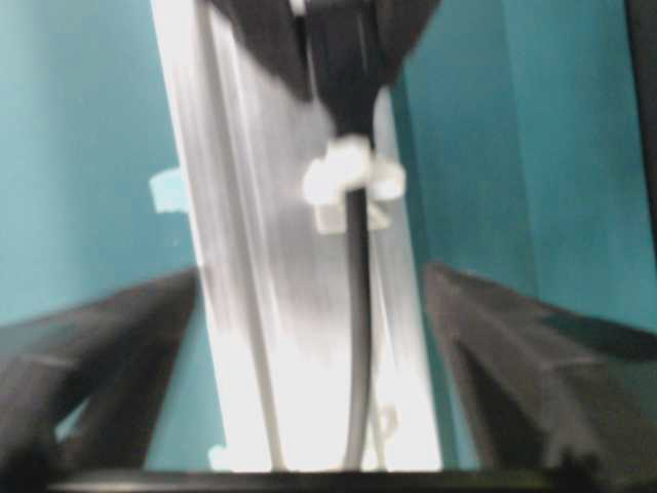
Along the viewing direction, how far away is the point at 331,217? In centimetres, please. 19.0 centimetres
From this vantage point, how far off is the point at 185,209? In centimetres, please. 21.6 centimetres
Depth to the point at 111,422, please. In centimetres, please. 11.9 centimetres
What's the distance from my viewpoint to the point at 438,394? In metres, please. 0.211 metres
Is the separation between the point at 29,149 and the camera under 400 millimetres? Yes
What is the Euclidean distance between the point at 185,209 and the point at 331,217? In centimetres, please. 5.4 centimetres
